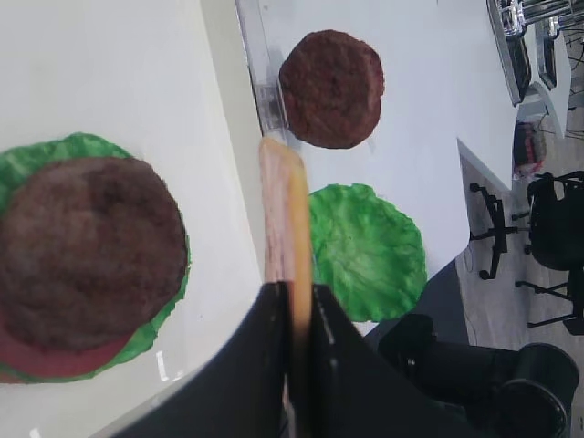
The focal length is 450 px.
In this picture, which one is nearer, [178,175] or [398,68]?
[178,175]

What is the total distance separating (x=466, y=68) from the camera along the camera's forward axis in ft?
2.90

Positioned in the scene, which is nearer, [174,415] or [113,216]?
[174,415]

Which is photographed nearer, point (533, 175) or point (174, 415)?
point (174, 415)

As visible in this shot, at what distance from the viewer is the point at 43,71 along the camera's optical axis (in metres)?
0.23

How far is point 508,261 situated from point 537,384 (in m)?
3.30

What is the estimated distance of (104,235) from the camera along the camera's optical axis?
0.683ft

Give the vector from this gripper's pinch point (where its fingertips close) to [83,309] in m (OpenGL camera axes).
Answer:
(-0.093, -0.020, -0.077)

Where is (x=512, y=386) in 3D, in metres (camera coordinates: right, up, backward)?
(0.206, -0.176, -0.424)

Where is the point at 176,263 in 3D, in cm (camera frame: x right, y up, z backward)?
(-6.1, -3.4, -23.6)

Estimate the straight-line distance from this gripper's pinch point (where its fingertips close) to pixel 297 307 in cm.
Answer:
2.8

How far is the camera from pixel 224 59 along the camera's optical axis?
12.55 inches

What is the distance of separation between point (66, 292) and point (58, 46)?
0.13 metres

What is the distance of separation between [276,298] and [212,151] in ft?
0.74

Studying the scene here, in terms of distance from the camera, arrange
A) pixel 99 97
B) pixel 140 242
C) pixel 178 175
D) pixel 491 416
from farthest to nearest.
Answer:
pixel 491 416
pixel 178 175
pixel 99 97
pixel 140 242

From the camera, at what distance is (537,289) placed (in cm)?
354.2

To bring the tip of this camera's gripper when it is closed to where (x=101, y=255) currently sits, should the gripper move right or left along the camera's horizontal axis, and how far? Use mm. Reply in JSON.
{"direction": "left", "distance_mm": 89}

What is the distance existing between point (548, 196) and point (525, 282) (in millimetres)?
1102

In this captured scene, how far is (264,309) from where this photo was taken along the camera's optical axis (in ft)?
0.33

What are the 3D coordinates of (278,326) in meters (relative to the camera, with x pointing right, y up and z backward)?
(-0.003, -0.026, -0.093)

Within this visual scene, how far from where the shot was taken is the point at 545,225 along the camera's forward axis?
2.67m

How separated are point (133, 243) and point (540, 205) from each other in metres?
2.97

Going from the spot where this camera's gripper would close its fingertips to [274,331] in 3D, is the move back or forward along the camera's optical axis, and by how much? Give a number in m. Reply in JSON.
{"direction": "back", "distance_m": 0.031}

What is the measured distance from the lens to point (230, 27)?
0.31 m

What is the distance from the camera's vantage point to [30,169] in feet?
0.67

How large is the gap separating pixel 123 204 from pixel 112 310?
0.05m

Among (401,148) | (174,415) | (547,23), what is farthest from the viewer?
(547,23)
